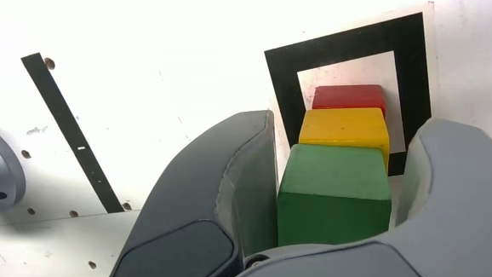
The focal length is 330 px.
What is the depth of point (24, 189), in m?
0.32
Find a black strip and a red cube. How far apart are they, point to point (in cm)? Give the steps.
Black strip: at (35, 65), depth ~ 25.8 cm
Red cube: at (362, 96), depth ~ 19.6 cm
Difference across the image ~ 24.1 cm
Depth difference = 25.8 - 19.6 = 6.2 cm
Straight-line distance = sqrt(difference across the image**2 + depth difference**2) = sqrt(24.1**2 + 6.2**2) = 24.9 cm
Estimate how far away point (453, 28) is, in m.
0.19
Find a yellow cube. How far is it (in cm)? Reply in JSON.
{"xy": [343, 127], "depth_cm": 15.9}
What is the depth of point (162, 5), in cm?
21.9
